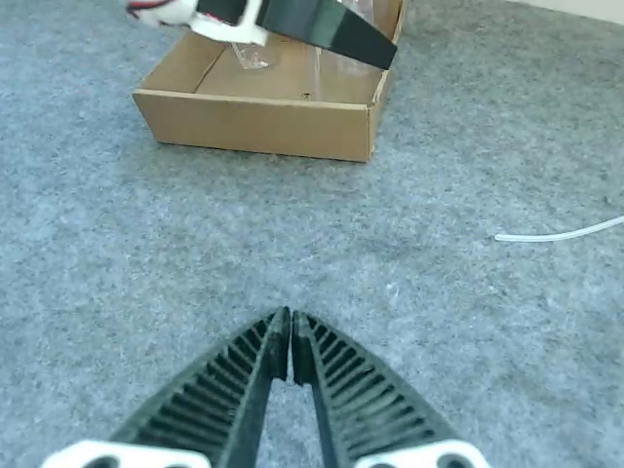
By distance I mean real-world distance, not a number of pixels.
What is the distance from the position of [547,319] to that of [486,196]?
0.260ft

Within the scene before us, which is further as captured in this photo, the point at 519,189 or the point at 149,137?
the point at 149,137

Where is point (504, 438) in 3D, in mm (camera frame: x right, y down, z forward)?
(71, 80, 173)

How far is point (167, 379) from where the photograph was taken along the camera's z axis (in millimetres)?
198

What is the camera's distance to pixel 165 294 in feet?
0.744

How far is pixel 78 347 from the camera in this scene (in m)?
0.212

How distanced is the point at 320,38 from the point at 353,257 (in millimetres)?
107

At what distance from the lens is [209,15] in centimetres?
16.9

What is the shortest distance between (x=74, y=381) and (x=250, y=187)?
0.137 m

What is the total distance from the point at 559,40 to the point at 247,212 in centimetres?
28.5

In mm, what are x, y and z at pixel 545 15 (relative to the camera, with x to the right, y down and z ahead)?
(190, -187, 375)

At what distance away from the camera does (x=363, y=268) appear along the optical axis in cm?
22.8

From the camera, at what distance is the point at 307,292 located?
221 millimetres

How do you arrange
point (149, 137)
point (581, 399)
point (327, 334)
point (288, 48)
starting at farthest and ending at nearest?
point (288, 48)
point (149, 137)
point (581, 399)
point (327, 334)

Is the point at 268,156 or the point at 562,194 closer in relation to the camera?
the point at 562,194

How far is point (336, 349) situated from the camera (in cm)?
10.9

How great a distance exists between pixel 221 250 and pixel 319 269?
0.056m

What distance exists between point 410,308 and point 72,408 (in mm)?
158

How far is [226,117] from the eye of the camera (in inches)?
10.61

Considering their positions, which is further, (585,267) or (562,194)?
(562,194)

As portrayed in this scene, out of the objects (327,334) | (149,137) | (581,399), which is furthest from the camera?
(149,137)

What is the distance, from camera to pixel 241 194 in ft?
0.881

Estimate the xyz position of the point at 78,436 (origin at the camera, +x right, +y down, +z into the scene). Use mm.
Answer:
(-103, 85, 185)
